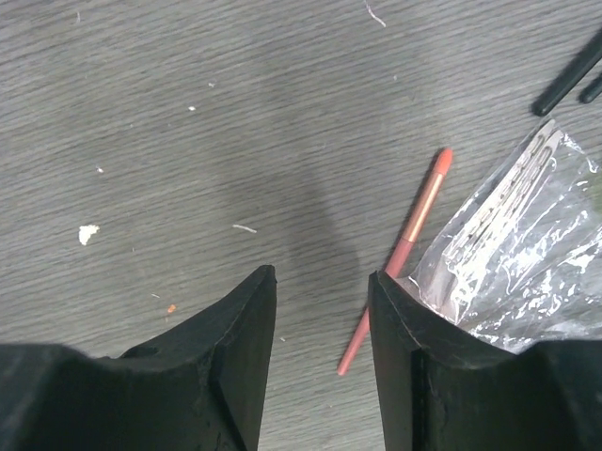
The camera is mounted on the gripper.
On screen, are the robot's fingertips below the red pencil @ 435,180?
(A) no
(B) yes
B
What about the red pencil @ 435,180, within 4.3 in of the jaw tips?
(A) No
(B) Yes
B
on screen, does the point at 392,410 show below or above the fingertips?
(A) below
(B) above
A
